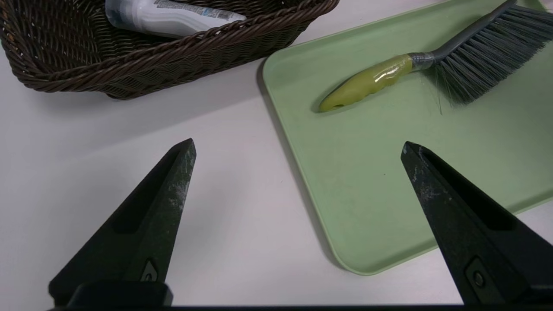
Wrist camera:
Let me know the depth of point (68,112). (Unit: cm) About 32.3 centimeters
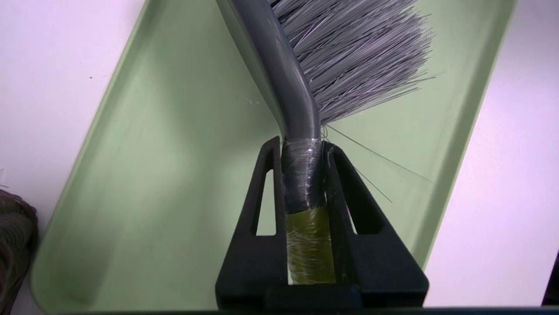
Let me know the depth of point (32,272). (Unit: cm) About 18.3 centimeters
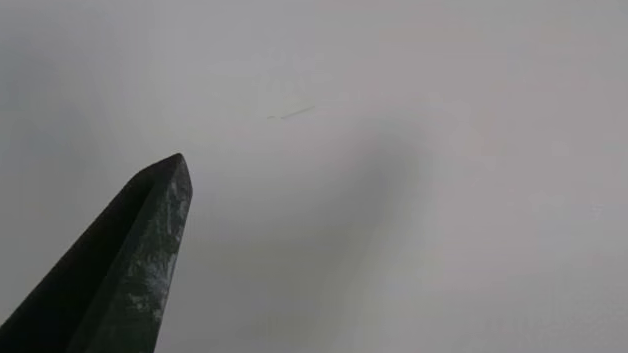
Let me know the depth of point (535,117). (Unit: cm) About 21.8 centimeters
